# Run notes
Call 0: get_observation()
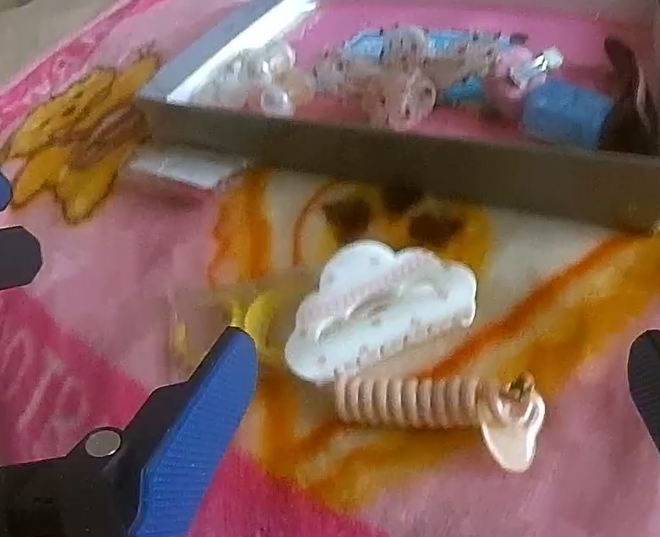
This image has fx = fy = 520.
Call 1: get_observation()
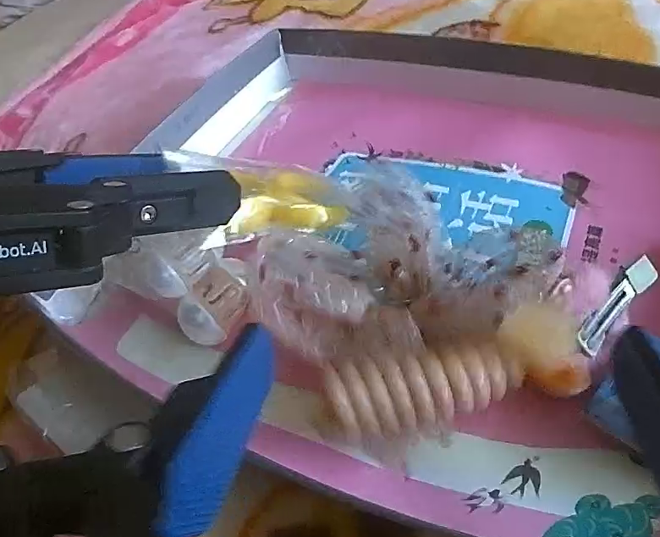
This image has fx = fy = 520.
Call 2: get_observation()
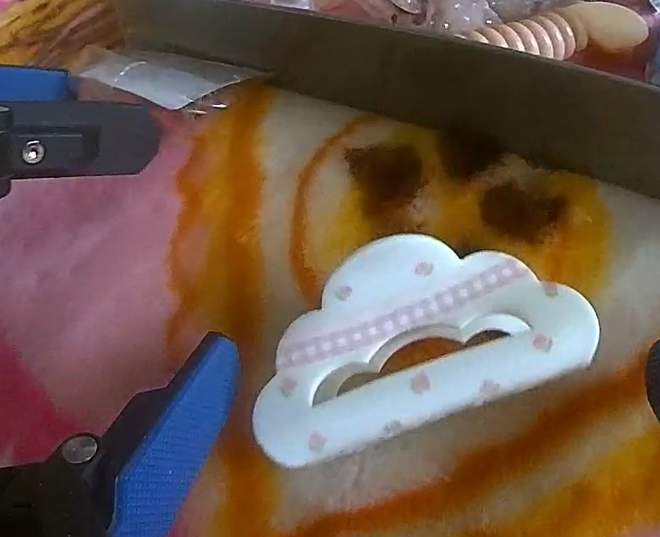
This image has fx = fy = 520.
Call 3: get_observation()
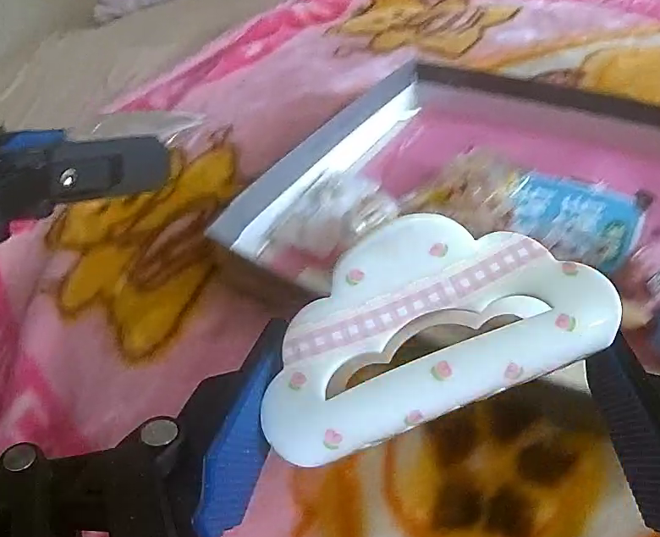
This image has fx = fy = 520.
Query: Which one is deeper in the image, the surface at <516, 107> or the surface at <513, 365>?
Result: surface at <516, 107>
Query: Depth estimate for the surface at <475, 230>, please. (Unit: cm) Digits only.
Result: 24.5
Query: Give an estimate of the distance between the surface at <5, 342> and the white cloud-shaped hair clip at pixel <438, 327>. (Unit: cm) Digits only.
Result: 34.2
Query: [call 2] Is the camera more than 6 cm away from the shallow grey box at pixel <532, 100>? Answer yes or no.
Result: yes
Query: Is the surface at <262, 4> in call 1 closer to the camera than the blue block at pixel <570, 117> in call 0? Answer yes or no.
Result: no
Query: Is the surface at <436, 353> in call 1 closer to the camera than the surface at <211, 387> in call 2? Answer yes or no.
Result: no
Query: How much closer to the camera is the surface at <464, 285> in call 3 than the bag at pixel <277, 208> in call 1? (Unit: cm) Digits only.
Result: 9.0
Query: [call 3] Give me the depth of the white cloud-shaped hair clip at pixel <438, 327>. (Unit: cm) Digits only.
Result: 11.3
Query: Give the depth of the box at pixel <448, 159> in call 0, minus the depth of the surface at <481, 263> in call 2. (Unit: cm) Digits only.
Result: 10.6
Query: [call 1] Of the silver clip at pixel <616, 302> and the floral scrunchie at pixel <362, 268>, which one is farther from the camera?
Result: floral scrunchie
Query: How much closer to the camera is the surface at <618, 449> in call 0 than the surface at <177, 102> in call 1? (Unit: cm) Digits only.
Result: 19.3
